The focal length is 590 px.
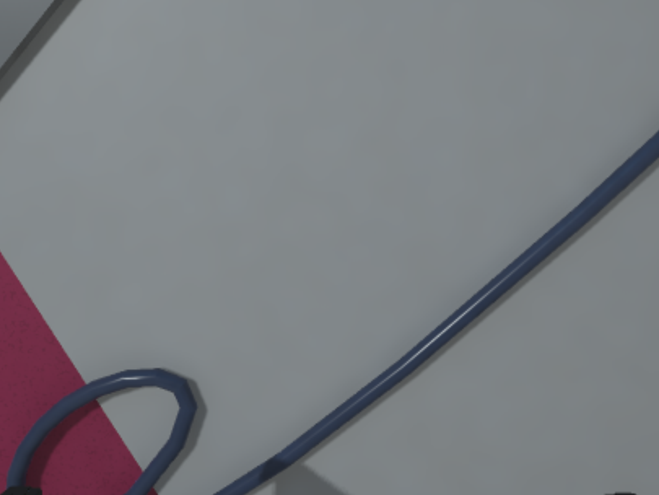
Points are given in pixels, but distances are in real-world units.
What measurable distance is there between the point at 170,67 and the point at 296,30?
1.09 inches

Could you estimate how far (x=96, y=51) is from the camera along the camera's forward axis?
12.3 centimetres

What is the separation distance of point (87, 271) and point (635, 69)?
127 mm

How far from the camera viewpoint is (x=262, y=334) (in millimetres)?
138

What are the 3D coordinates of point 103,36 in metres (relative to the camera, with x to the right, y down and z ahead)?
(-0.047, -0.043, 0.122)

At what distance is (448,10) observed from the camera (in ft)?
0.390

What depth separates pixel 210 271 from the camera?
134 millimetres

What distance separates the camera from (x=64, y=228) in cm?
13.3

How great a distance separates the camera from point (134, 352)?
14.0 cm

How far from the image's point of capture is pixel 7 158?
12.9 cm

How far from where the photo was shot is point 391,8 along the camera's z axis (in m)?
0.119

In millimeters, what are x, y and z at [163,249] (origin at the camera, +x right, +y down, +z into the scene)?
(-37, 1, 133)

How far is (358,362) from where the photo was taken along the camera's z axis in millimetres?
139

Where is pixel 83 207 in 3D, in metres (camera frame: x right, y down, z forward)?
(-0.054, -0.009, 0.131)
